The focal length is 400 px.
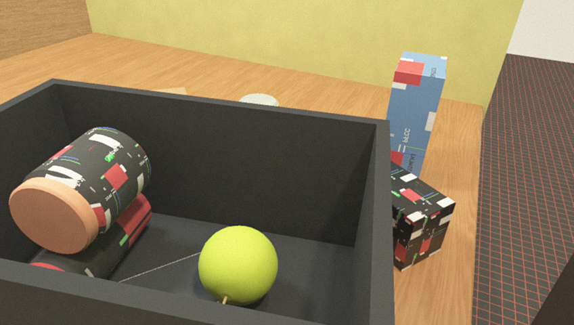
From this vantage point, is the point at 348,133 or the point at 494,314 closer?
the point at 348,133

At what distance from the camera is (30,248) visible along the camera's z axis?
0.445m

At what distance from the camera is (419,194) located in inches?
18.00

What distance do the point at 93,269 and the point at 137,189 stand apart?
86mm

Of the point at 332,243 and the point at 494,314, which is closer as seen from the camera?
the point at 332,243

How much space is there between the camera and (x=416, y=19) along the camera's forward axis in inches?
32.92

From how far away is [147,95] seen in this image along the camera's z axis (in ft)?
1.408

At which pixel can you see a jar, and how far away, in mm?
[80, 190], 340 mm

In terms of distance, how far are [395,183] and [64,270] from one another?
0.356 metres

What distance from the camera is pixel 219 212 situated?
0.497 meters

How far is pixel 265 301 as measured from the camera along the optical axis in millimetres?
412

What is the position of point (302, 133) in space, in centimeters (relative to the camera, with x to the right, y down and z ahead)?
(1.7, -3.0, 41.5)

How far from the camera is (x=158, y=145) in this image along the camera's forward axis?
461mm

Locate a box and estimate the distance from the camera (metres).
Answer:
(414, 107), 0.536 metres

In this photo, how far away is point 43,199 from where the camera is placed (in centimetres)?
33.0

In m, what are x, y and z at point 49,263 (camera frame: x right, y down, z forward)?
(-0.214, 0.091, 0.360)

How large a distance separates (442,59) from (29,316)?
1.815 ft

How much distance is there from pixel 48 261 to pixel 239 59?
0.788m

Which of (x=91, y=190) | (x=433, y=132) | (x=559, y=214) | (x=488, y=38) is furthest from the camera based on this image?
(x=559, y=214)
